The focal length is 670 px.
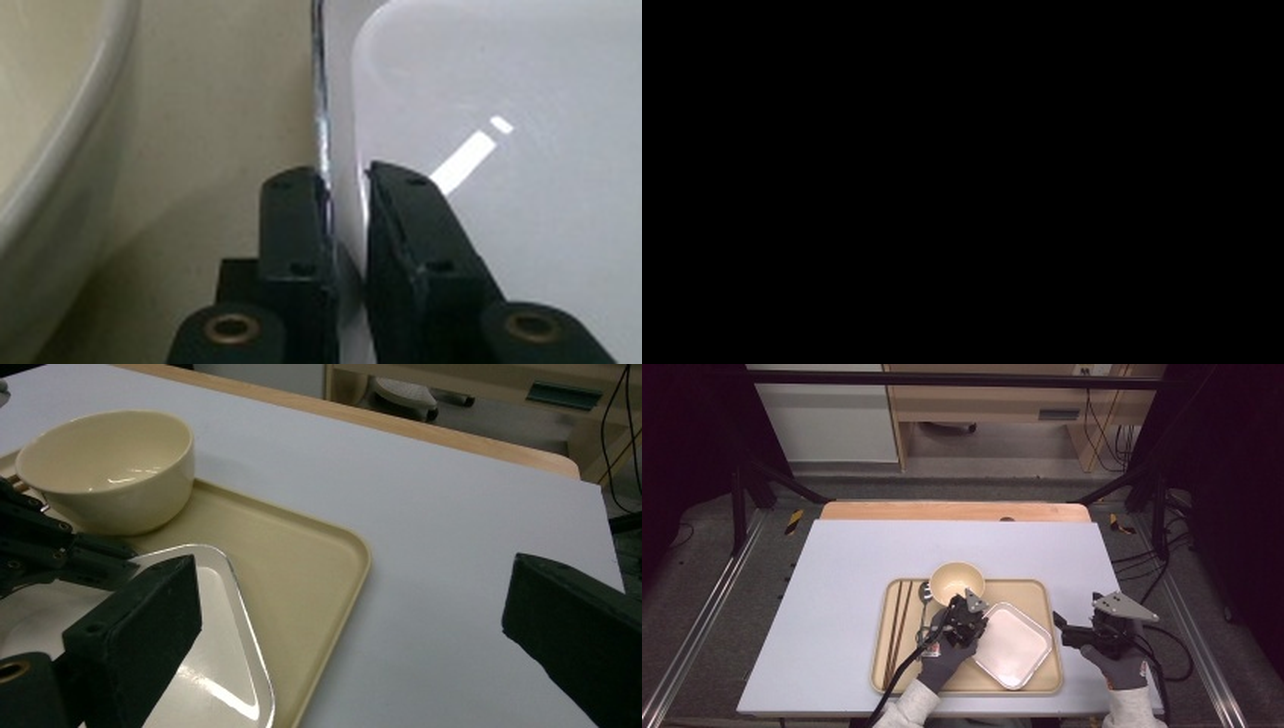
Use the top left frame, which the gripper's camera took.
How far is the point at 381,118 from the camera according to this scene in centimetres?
11.9

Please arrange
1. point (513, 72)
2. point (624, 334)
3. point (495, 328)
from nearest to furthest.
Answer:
point (495, 328) → point (624, 334) → point (513, 72)

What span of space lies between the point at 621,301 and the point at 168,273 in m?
0.074

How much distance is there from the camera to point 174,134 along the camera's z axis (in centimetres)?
13.0

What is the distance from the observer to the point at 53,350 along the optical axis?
11.0 cm

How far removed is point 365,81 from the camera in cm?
12.4

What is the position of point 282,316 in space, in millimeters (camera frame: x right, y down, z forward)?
(-4, 15, 75)

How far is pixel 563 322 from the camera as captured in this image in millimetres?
70

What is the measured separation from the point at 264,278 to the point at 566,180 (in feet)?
0.205

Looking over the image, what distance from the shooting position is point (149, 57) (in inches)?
5.43

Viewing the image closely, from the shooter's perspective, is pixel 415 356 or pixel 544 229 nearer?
pixel 415 356

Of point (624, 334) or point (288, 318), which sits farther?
point (624, 334)

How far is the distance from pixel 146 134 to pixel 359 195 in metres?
0.047

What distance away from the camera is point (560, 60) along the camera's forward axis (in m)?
0.130

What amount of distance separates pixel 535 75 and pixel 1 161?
0.102 meters

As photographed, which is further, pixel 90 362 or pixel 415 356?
pixel 90 362

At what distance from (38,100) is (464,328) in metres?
0.097

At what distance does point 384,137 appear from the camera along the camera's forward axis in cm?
11.7

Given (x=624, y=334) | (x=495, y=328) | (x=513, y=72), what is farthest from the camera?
(x=513, y=72)

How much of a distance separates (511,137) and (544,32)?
2.9 cm

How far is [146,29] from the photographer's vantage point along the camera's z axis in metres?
0.141

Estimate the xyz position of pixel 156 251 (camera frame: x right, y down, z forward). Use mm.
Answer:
(-30, 13, 119)

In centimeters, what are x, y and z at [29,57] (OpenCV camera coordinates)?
(-6.0, -2.6, 13.4)
